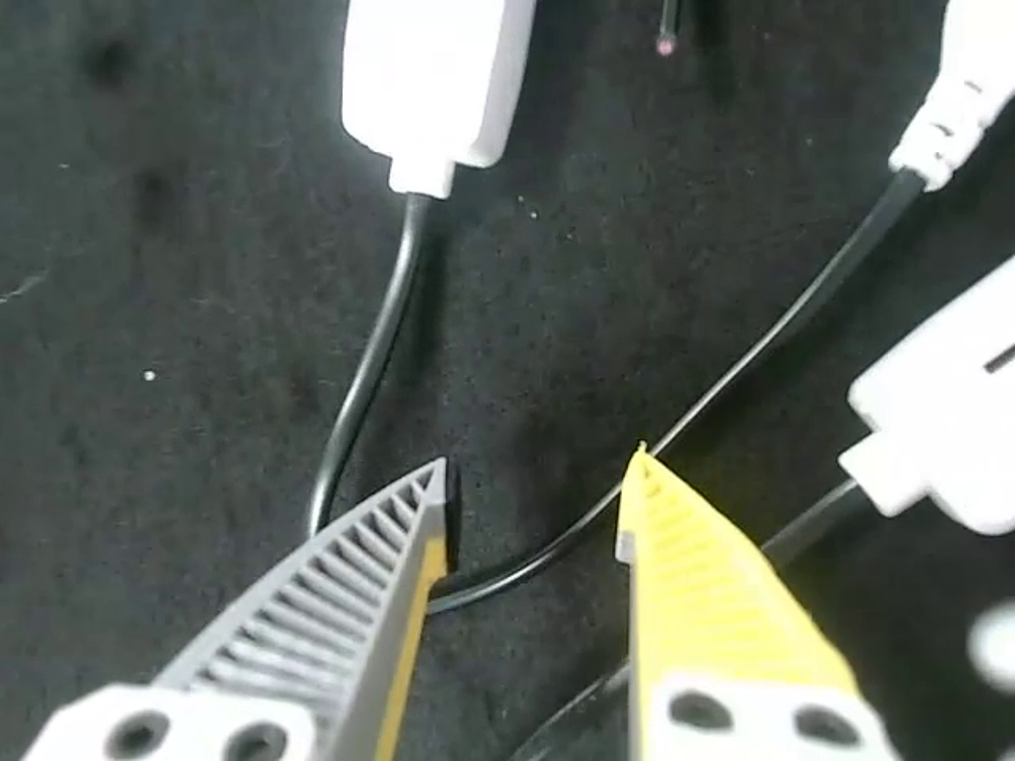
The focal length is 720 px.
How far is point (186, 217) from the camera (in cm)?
16.7
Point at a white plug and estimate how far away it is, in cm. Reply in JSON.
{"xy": [974, 86], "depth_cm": 11.2}
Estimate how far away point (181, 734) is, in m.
0.070
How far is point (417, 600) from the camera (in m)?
0.105
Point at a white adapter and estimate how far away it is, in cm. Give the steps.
Location: (435, 67)
Edge pixels: (344, 92), (516, 100)
Size in the image = sqrt((516 - 344)**2 + (100 - 92)**2) = 172 px
True size ~ 3.2 cm
Depth = focal length * true size / size in the image = 720 * 3.2 / 172 = 13.4 cm
